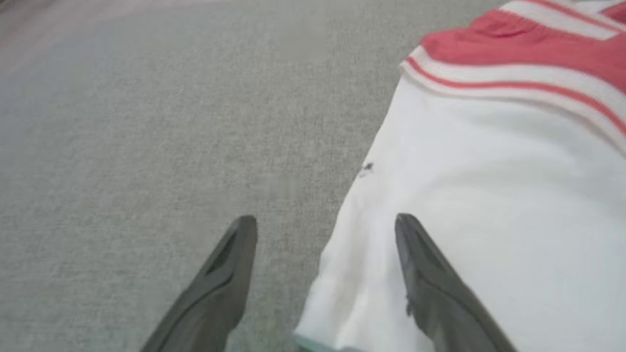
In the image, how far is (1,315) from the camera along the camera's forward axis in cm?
11.5

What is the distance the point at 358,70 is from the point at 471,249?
0.363 feet

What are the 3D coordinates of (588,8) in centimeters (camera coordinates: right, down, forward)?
(14.0, -8.6, 17.3)

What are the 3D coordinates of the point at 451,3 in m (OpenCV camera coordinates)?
(0.088, -0.110, 0.224)

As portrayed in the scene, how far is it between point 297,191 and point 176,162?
2.28 inches

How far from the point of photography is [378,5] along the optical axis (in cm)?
23.9

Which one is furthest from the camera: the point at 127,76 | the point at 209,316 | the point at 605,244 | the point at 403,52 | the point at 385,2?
the point at 385,2

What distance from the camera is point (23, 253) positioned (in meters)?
0.13

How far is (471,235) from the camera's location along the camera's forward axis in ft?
0.34

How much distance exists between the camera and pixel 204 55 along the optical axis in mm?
219

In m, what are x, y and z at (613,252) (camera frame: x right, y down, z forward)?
(0.084, 0.021, 0.092)

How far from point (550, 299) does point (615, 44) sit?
0.344 ft

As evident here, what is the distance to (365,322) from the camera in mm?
92

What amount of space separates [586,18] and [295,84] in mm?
144

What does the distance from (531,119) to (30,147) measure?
0.23 metres

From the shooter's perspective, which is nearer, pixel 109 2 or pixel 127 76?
pixel 127 76

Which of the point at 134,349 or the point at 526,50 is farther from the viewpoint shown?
the point at 526,50

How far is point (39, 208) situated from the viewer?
14.7 centimetres

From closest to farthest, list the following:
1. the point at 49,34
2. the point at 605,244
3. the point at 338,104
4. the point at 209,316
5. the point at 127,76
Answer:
the point at 209,316 → the point at 605,244 → the point at 338,104 → the point at 127,76 → the point at 49,34

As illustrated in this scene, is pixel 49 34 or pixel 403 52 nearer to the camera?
pixel 403 52

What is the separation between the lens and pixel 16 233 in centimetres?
13.9

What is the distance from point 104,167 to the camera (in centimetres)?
15.8

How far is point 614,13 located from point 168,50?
0.25 meters
